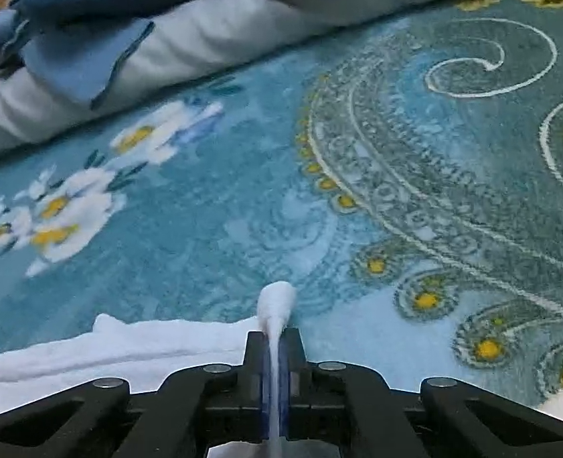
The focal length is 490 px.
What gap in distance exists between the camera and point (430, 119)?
0.223 m

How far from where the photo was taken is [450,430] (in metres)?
0.073

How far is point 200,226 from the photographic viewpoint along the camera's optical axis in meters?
0.239

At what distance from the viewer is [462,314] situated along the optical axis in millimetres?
149

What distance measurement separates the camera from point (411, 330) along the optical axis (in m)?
0.153

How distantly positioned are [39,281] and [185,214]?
0.103m

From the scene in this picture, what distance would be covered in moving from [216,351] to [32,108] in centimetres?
34.6

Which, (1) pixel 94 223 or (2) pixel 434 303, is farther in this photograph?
(1) pixel 94 223

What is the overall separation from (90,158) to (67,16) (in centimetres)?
13.0

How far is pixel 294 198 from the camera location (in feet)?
0.735

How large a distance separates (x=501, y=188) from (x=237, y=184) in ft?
0.423

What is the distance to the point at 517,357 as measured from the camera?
0.130 meters

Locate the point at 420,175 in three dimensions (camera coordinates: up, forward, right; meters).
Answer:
(0.022, 0.200, 0.057)

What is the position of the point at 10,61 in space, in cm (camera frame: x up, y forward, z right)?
(16.2, 41.4, -26.1)

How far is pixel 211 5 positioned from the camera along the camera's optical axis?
0.347 metres

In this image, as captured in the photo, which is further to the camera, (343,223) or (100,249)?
(100,249)

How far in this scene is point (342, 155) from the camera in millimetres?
231

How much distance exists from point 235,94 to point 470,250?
210 millimetres

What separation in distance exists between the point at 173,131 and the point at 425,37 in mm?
173

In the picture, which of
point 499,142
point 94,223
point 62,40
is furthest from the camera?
point 62,40

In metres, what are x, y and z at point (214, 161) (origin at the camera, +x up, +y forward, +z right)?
(0.037, 0.275, -0.037)

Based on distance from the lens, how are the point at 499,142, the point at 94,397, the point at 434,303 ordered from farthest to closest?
the point at 499,142 > the point at 434,303 > the point at 94,397

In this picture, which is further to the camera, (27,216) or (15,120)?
(15,120)
